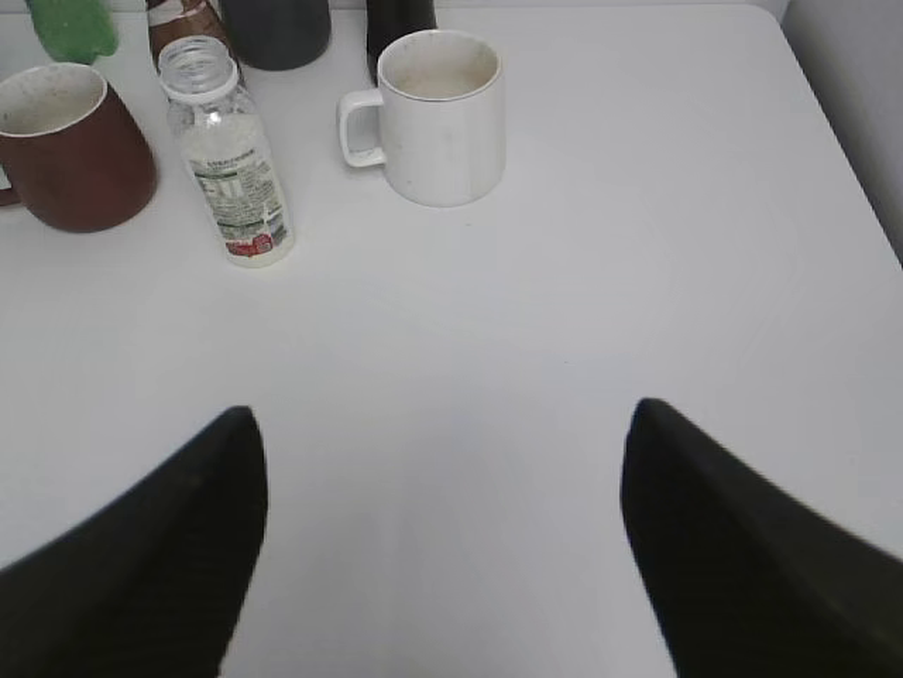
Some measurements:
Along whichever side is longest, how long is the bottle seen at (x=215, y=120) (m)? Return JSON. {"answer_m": 0.140}
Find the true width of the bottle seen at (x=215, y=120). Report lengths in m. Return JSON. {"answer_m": 0.045}
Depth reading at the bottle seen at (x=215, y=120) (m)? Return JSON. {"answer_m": 0.370}
